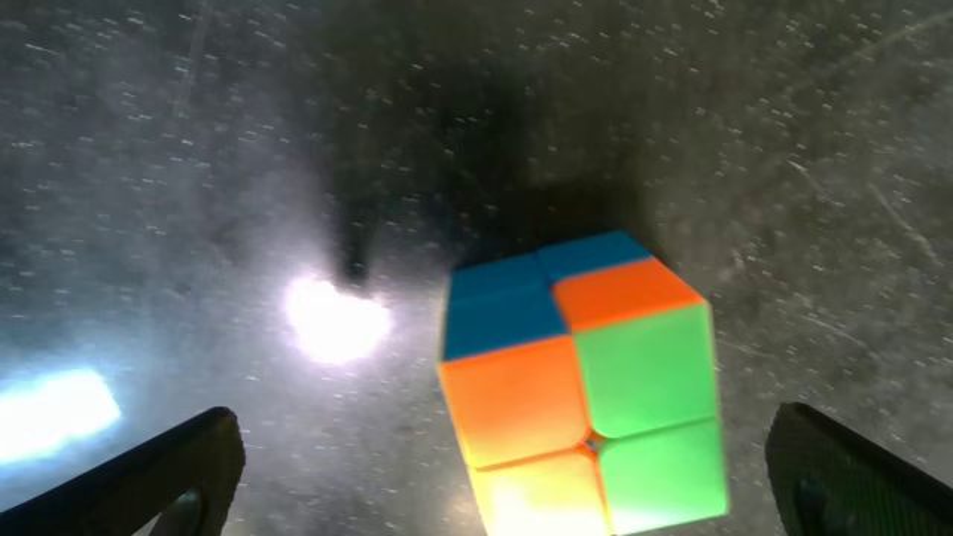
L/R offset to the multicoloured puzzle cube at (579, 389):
1.9 cm right.
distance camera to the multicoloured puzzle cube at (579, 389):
9.1 cm.
